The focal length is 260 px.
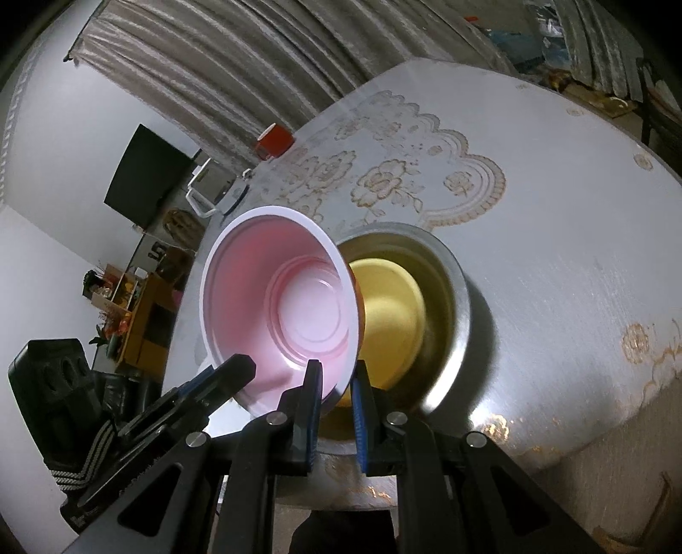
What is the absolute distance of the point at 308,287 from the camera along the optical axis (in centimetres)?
16.8

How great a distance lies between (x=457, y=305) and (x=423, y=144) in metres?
0.283

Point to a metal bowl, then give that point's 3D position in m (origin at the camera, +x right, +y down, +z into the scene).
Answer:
(452,273), at (0.071, -0.015, 0.147)

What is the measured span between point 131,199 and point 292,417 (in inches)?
110.44

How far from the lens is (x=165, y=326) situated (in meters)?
2.613

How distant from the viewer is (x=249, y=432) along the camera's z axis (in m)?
0.069

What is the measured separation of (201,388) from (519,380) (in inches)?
7.79

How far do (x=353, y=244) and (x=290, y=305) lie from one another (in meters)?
0.085

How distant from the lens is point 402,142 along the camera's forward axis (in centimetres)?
34.2

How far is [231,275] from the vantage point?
0.522 feet

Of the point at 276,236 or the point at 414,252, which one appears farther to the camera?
the point at 414,252

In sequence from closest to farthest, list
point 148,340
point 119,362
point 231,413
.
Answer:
point 231,413 < point 119,362 < point 148,340

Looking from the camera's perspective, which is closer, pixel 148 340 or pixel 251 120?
pixel 251 120

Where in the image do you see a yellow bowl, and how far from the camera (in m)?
[392, 307], 0.214 m

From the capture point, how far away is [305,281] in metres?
0.168

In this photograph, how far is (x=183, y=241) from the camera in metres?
2.303

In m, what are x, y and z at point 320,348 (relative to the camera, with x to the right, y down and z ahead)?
(-0.009, 0.033, 0.167)

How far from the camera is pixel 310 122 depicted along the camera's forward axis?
0.713 metres

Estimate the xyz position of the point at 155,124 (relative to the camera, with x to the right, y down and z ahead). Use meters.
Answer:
(-1.460, -1.409, 1.400)
